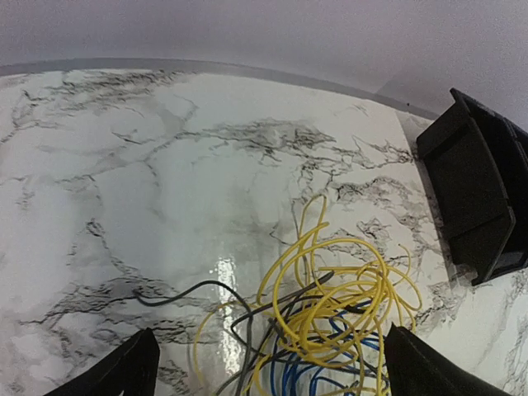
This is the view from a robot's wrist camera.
does the gripper need to shift left to line up with the black three-compartment bin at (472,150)
Return a boolean.
False
80 millimeters forward along the gripper axis — would that still leave it short of the black three-compartment bin? Return a boolean.
True
